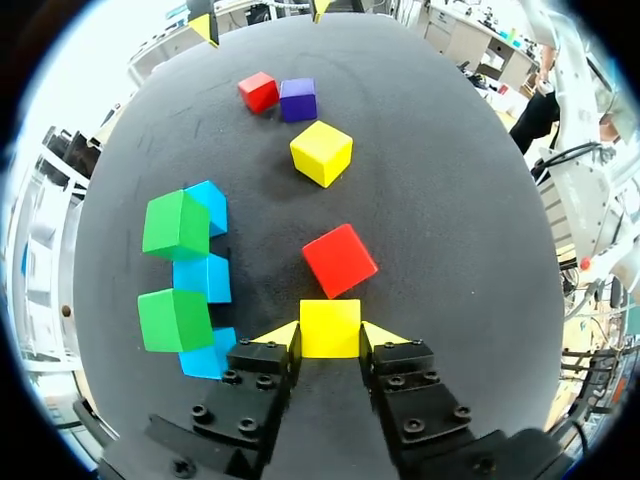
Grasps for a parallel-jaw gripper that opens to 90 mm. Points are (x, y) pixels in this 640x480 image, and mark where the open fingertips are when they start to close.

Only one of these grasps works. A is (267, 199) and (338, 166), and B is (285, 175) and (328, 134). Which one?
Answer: B

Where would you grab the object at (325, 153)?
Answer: [[289, 192], [355, 139]]

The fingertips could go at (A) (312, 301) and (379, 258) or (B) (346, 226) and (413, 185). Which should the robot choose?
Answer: A

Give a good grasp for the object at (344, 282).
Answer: [[301, 287], [373, 244]]

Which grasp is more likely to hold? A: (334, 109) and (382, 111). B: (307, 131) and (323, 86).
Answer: B

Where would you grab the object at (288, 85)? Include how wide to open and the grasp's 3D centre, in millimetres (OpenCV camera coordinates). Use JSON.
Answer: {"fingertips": [[273, 108], [328, 104]], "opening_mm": 53, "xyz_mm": [-27, -130, 165]}

